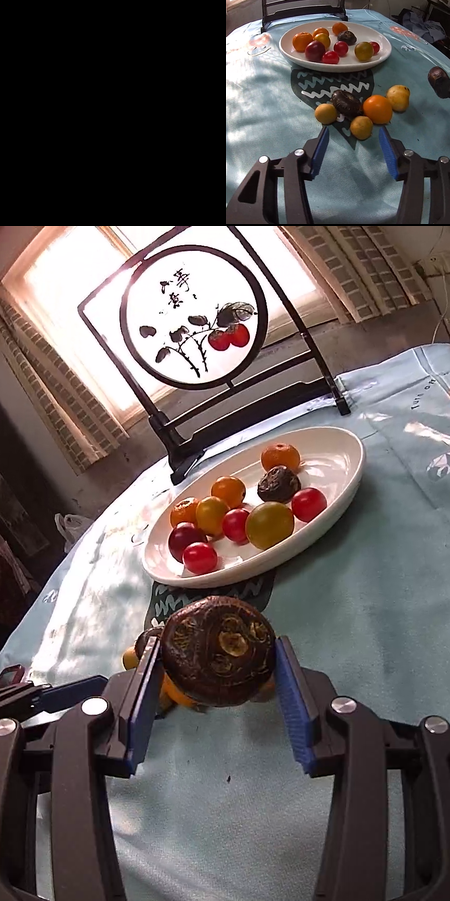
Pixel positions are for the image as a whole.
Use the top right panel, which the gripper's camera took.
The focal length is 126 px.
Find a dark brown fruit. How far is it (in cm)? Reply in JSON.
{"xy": [346, 103], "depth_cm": 14.8}
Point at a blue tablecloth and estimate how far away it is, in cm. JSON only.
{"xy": [251, 100], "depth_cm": 15.4}
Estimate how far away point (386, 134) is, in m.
0.096
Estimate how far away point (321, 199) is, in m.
0.091
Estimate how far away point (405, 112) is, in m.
0.184
